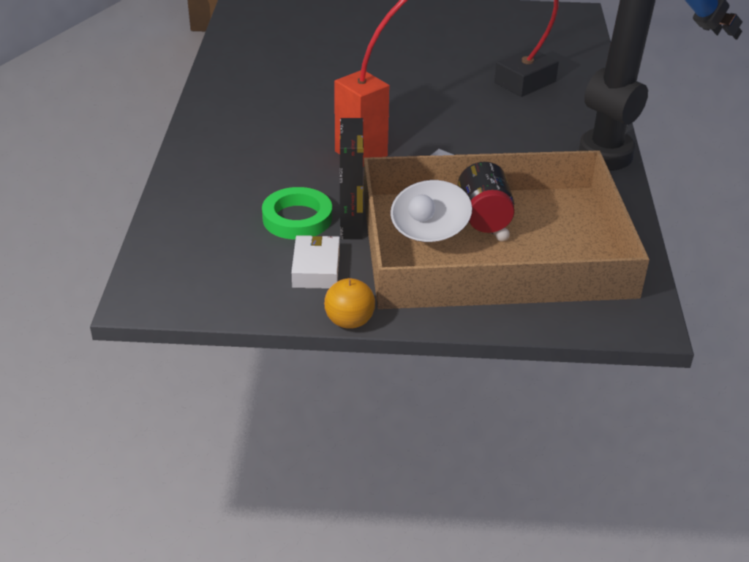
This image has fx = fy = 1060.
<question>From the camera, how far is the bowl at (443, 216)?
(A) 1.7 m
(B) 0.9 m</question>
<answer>(A) 1.7 m</answer>
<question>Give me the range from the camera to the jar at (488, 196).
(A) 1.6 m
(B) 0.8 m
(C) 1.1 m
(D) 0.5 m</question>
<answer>(A) 1.6 m</answer>
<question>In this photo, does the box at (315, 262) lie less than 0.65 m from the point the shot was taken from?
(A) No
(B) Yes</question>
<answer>(A) No</answer>
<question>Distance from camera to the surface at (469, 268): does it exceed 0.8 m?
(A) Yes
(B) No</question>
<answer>(A) Yes</answer>
